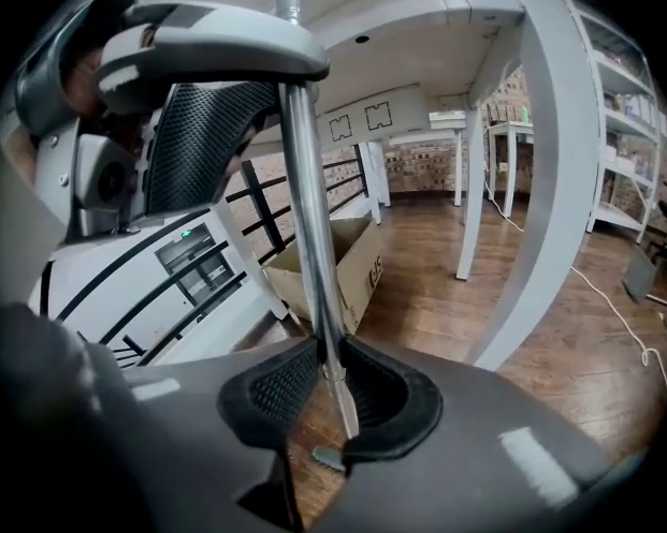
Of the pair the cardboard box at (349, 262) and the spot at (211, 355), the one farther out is the spot at (211, 355).
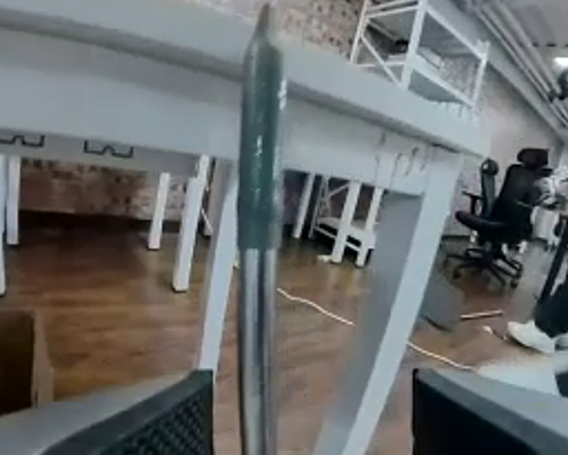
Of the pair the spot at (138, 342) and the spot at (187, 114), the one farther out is the spot at (138, 342).
